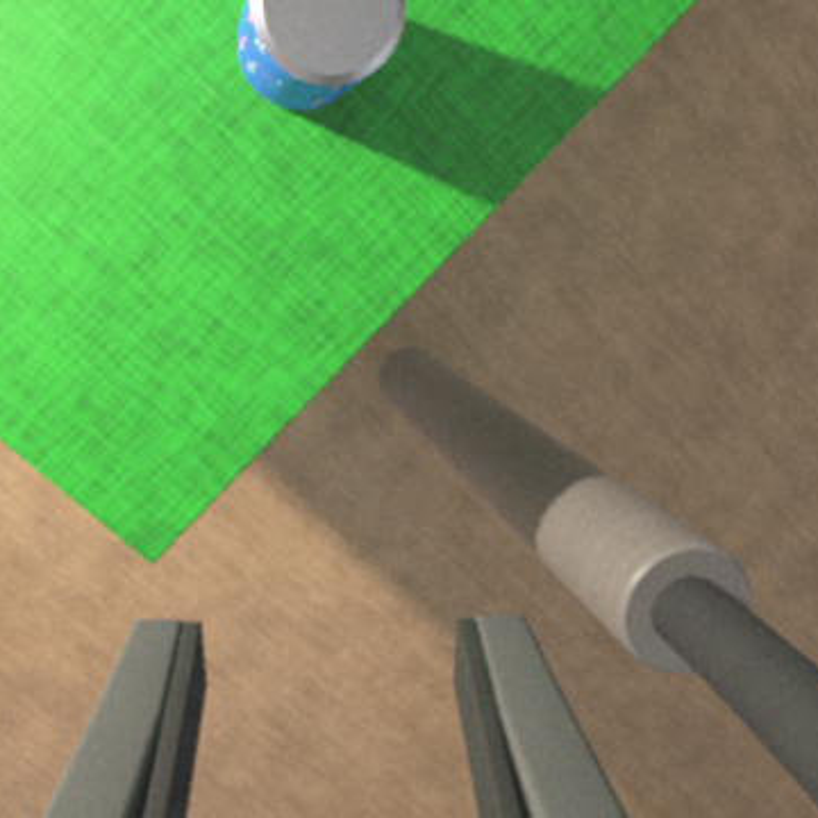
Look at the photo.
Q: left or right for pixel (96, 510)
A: left
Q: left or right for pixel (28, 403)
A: left
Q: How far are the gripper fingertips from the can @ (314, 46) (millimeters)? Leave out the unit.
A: 316
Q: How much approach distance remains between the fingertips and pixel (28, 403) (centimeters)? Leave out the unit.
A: 37.1
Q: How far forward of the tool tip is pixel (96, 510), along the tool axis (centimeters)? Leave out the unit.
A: 36.1
